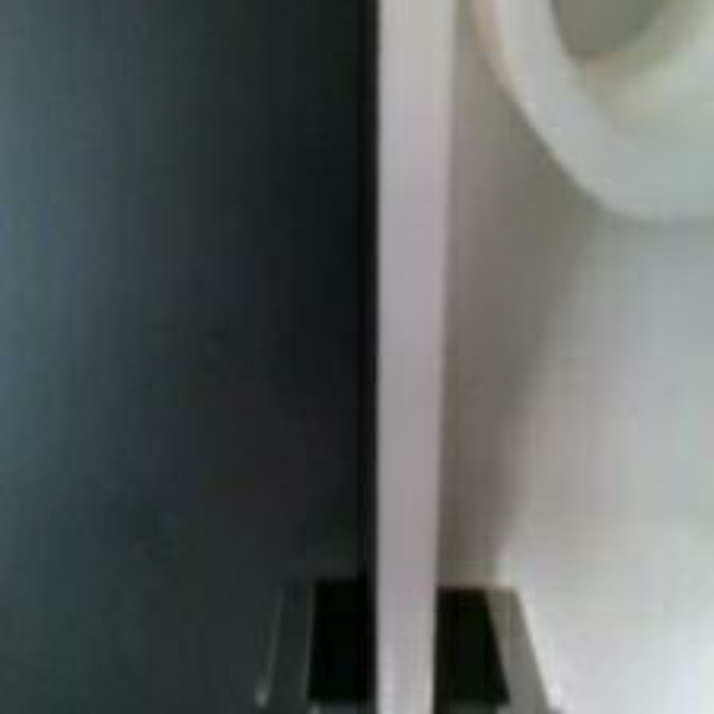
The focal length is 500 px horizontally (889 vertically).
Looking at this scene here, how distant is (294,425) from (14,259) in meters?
0.059

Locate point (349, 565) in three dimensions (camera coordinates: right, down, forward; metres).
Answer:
(-0.003, 0.025, 0.105)

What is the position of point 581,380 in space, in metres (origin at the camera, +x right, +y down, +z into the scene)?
(0.033, 0.002, 0.075)

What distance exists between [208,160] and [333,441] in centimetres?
3.8

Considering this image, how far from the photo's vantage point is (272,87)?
87 mm

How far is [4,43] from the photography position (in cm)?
9.1

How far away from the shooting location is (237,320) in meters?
0.097

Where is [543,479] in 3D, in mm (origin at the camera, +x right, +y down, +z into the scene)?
(28, 11, 78)

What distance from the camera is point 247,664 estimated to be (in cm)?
11.3

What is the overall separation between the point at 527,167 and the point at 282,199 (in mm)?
43

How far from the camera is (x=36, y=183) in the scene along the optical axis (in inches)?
3.79

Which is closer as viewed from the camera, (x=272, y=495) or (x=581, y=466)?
(x=581, y=466)

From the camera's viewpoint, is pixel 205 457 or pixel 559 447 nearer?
pixel 559 447

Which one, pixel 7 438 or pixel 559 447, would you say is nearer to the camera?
pixel 559 447

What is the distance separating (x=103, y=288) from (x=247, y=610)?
48mm

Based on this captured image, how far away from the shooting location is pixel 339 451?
0.326ft

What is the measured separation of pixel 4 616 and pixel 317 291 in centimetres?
9.3

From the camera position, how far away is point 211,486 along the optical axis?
10.5 centimetres

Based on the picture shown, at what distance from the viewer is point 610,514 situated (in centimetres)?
7.8

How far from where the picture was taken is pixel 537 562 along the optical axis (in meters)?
0.080
